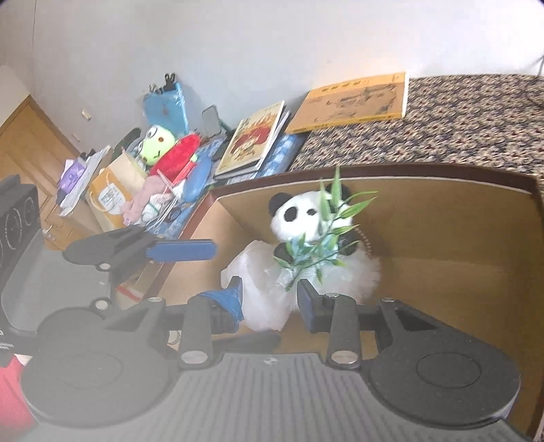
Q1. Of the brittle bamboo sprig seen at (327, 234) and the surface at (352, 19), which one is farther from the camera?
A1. The surface at (352, 19) is more distant.

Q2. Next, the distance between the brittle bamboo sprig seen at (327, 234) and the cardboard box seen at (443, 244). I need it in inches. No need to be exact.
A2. About 4 in.

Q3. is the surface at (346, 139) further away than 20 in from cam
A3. No

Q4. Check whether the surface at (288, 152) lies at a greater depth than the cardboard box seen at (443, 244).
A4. Yes

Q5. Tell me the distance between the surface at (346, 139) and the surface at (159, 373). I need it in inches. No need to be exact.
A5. That's roughly 17 in.

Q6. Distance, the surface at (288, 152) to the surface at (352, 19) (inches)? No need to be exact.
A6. Straight line: 13 in.

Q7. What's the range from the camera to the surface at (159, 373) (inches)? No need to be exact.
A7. It's about 2 in away.

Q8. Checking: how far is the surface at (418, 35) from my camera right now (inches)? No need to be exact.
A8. Close to 14 in.

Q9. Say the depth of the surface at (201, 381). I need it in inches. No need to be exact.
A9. The surface at (201, 381) sits about 2 in away.

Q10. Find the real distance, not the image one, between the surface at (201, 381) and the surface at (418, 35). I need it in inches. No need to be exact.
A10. It comes to 24 in.

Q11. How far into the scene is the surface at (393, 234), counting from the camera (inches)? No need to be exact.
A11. The depth is 9 in.

